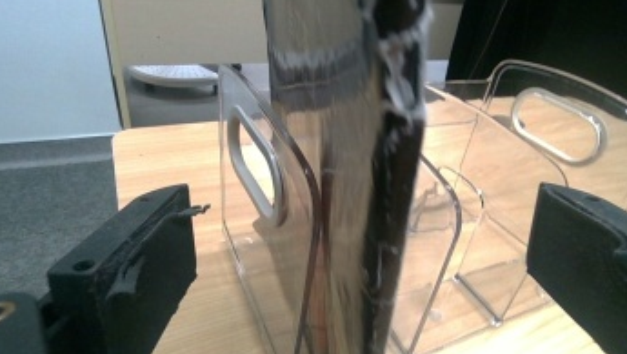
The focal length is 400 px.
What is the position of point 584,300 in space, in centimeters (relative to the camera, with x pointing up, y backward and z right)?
(-2.4, -7.6, 5.3)

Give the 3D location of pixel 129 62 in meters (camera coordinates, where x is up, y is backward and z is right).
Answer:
(0.393, -1.360, -0.631)

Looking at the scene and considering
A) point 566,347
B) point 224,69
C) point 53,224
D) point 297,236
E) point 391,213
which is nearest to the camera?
point 391,213

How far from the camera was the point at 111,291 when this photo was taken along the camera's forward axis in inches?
2.45

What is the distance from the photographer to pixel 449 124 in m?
0.352

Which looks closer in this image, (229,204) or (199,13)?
(229,204)

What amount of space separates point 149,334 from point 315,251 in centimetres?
7.8

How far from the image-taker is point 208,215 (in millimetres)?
336

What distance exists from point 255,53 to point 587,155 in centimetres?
137.8

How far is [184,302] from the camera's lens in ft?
0.853

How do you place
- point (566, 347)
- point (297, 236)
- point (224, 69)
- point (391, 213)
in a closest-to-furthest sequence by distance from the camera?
1. point (391, 213)
2. point (297, 236)
3. point (224, 69)
4. point (566, 347)

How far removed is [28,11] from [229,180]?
1278 millimetres

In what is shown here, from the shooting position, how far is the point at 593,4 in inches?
54.47

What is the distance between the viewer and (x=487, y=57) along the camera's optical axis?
1.546 metres

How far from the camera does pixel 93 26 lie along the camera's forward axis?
49.00 inches

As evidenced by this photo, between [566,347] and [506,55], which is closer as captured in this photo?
[566,347]

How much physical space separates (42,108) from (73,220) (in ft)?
1.441

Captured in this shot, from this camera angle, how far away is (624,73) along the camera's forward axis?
128.8cm

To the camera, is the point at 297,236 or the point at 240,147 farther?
the point at 240,147

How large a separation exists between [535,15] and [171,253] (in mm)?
1806

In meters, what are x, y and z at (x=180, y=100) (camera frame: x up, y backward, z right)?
(0.359, -1.865, -0.625)

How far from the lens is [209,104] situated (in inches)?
73.58

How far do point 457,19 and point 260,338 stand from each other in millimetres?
1898
